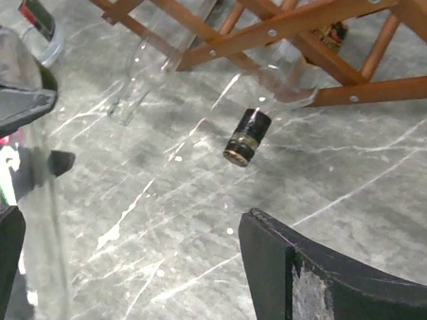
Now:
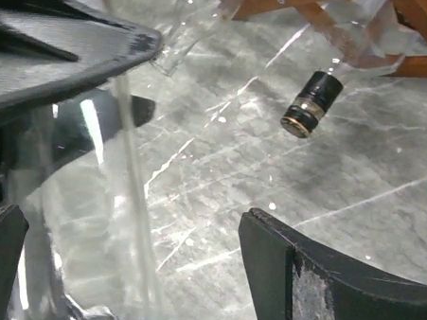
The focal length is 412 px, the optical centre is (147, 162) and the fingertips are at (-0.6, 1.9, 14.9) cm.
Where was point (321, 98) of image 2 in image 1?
[253, 131]
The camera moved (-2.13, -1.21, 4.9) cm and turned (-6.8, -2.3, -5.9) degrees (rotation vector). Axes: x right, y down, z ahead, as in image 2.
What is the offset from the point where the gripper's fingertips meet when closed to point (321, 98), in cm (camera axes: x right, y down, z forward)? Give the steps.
Same point in image 1: (253, 131)
Lens distortion: small
Without the rotation = (253, 131) rotated by (6.8, 2.3, 5.9) degrees = (278, 93)
Disparity in x = 278 - 321 = -43 px
Pixels from centre = 278 - 147 = 131 px
Depth = (focal length * move right - pixels from centre * move ahead) / disparity = (412 * (-2.13) - 131 * 4.9) / (-43) = (-877.56 - 641.9) / (-43) = -1519.46 / (-43) = 35.3 cm
Right of the camera = (x - centre x) * depth / focal length = (321 - 147) * 35.3 / 412 = 14.9 cm
Down from the camera = (y - centre y) * depth / focal length = (98 - 162) * 35.3 / 412 = -5.5 cm
From the fingertips = (right, down, depth) - fingertips = (14.9, -5.5, 35.3) - (-0.6, 1.9, 14.9) = (15.5, -7.4, 20.4) cm
Between the fingers? no
